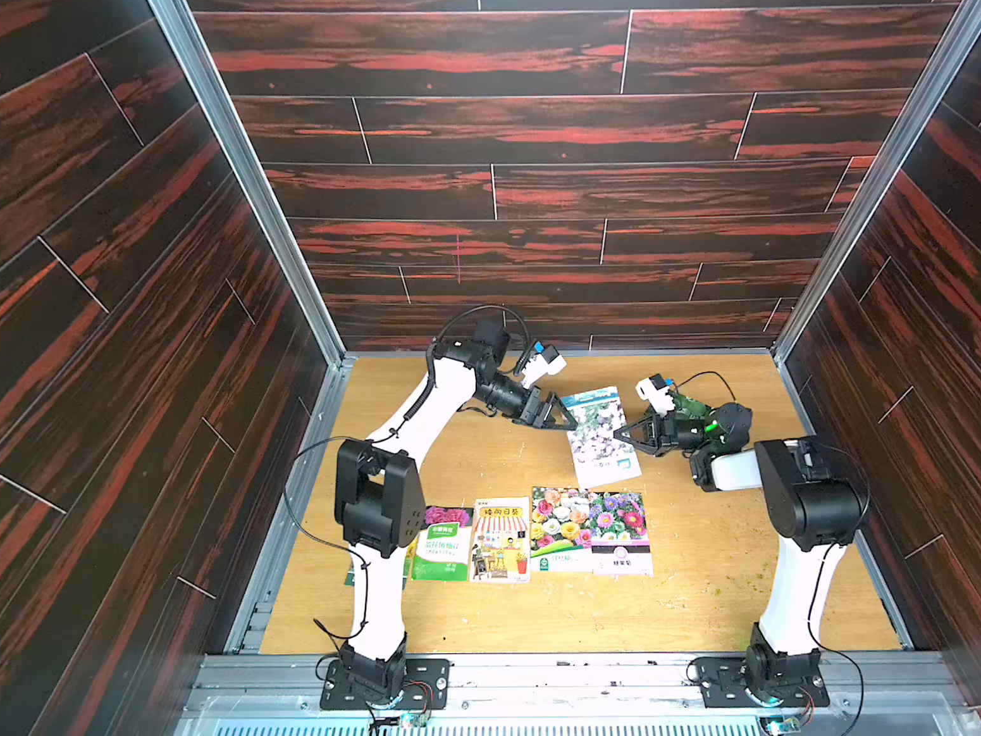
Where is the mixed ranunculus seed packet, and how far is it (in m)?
(561, 542), 0.908 m
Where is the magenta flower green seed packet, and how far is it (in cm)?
(442, 548), 89.3 cm
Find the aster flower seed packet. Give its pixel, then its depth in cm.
(618, 519), 93.7 cm
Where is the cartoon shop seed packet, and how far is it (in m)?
(500, 542), 0.900 m
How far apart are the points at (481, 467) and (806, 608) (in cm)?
63.7
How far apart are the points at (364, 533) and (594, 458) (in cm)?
41.3
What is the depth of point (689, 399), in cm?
112.6
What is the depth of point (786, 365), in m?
1.260
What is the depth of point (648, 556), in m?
0.885
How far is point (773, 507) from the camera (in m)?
0.588
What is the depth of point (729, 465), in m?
0.742
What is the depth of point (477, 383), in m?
0.687
